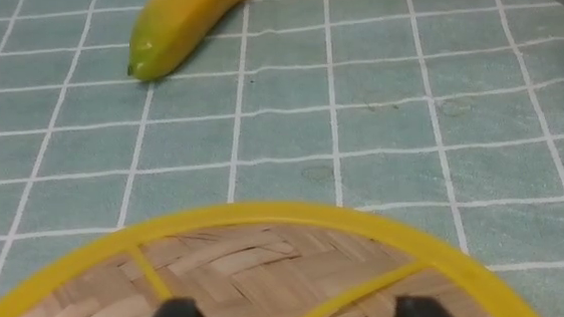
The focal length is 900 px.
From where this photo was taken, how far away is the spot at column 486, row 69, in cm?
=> Approximately 45.4 centimeters.
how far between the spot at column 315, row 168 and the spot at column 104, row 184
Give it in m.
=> 0.096 meters or so.
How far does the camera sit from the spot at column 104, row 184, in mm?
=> Maybe 412 millimeters.
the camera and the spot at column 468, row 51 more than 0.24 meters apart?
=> Yes.
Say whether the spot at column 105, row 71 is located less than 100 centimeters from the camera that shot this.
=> Yes.
